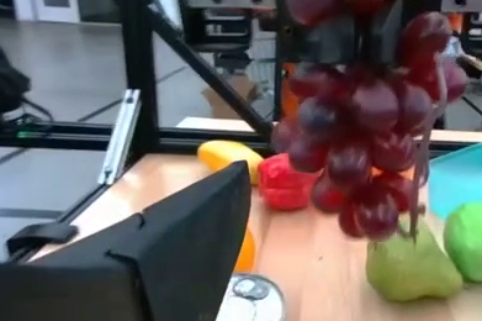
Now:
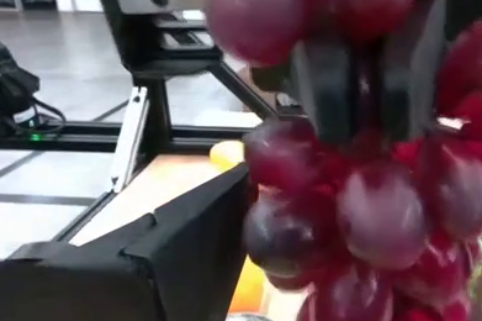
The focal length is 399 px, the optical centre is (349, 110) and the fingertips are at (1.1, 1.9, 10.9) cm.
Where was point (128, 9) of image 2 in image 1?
[195, 4]
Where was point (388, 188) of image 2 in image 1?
[378, 89]
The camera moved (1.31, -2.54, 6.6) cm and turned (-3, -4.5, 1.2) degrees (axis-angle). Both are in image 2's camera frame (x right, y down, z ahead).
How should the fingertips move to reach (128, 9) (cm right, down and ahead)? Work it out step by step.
Same point in image 1: (195, 4)
Lens distortion: small
Without the rotation = (195, 4) rotated by (3, 4.5, -1.2) degrees = (226, -13)
Shift in x = 226 - 128 = 98 px
Pixels from centre = 226 - 349 = -123 px
Depth = (focal length · move right - pixels from centre · move ahead) / shift = (399 · 1.31 - (-123) · 6.6) / 98 = (522.69 - (-811.8)) / 98 = 1334.49 / 98 = 13.6 cm
Right of the camera = (x - centre x) · depth / focal length = (128 - 349) · 13.6 / 399 = -7.5 cm
Down from the camera = (y - centre y) · depth / focal length = (9 - 110) · 13.6 / 399 = -3.4 cm
Offset = (right, down, depth) - fingertips = (-7.5, -3.4, 13.6) - (1.1, 1.9, 10.9) = (-8.6, -5.3, 2.7) cm
If I closed now, would that point be between the fingertips? no
